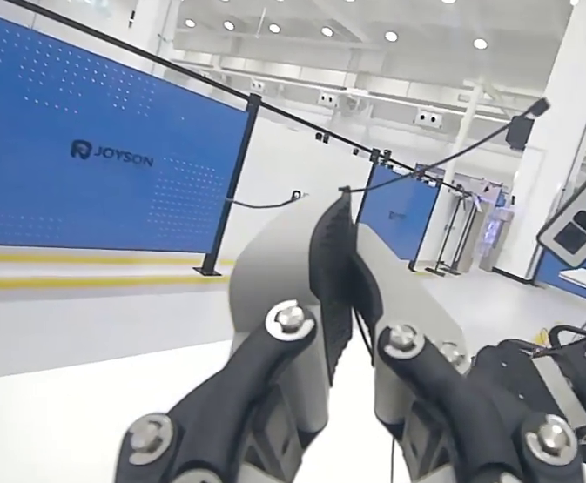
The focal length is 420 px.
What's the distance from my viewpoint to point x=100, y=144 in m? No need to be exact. 2.2
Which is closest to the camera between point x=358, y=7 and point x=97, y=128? point x=97, y=128
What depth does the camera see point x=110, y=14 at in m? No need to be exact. 6.0
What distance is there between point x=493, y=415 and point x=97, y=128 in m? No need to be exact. 2.4
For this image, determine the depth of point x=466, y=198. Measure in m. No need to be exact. 4.8
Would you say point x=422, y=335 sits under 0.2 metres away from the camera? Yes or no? Yes
